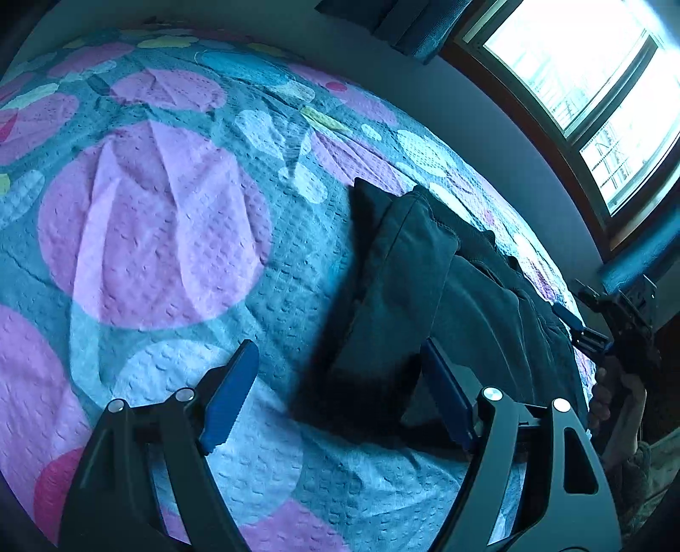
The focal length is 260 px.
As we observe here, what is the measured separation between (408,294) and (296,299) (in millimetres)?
64

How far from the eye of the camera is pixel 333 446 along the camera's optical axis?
10.4 cm

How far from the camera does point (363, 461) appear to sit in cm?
10.5

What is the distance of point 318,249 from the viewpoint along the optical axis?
17.3 cm

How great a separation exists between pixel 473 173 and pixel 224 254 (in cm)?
57.1

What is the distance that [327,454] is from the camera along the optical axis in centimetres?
9.9

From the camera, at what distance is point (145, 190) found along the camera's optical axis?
11.8 centimetres

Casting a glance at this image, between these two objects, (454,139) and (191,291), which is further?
(454,139)

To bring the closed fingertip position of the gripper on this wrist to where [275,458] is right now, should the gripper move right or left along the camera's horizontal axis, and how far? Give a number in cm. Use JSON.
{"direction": "left", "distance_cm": 2.7}

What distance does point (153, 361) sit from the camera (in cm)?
8.3

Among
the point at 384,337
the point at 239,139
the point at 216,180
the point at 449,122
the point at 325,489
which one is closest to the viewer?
the point at 325,489

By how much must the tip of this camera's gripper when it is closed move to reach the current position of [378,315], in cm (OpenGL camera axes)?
(2.1, 1.4, -0.5)

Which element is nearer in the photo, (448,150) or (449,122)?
(448,150)

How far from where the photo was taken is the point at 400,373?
0.386ft

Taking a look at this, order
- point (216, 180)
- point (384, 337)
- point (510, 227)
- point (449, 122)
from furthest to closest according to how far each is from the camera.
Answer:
point (449, 122) > point (510, 227) > point (216, 180) > point (384, 337)

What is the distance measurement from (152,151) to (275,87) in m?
0.237

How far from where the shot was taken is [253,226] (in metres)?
0.154

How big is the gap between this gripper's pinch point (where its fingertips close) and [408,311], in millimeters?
43

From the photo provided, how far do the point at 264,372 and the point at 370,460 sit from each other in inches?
2.73

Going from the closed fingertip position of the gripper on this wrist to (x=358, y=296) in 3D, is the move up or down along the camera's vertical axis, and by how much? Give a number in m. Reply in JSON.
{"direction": "up", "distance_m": 0.023}

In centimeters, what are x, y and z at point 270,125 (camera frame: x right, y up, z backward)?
(-7.1, 15.5, -23.2)

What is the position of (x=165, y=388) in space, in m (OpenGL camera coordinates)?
(-0.069, -0.045, -0.081)

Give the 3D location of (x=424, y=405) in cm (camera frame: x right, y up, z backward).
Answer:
(4.3, -6.6, -11.7)

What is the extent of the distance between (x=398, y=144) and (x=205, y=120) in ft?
0.976

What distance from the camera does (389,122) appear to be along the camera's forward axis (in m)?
0.401

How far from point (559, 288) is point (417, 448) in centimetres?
63.2

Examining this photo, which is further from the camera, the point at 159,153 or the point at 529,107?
the point at 529,107
